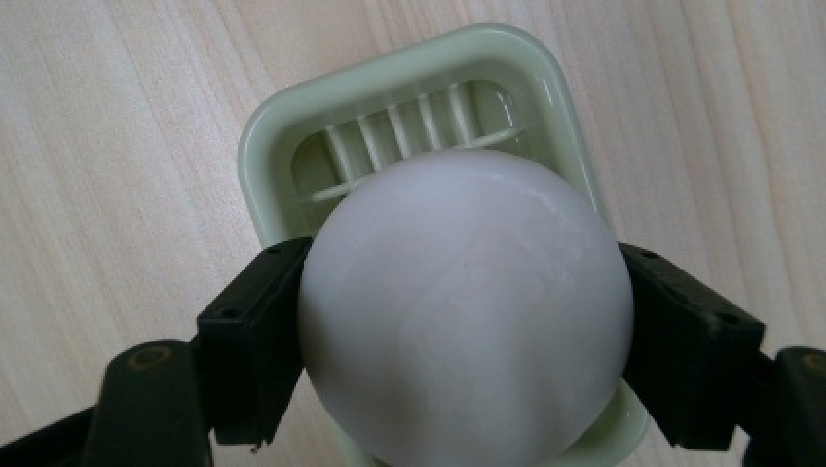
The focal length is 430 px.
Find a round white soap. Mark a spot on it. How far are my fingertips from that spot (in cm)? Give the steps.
Where the fingertips would meet: pixel (445, 257), depth ≈ 11.2 cm
Round white soap: pixel (466, 306), depth ≈ 7.0 cm
Forward = object depth − fingertip depth = 7.0 − 11.2 = -4.2 cm
Right of the fingertips ≈ 0.0 cm
Down from the fingertips ≈ 0.6 cm
Distance = √(forward² + right² + down²) = √((-4.2)² + 0.0² + 0.6²) = 4.2 cm
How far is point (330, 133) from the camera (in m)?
0.121
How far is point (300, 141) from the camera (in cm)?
11.0
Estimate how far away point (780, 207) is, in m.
0.142
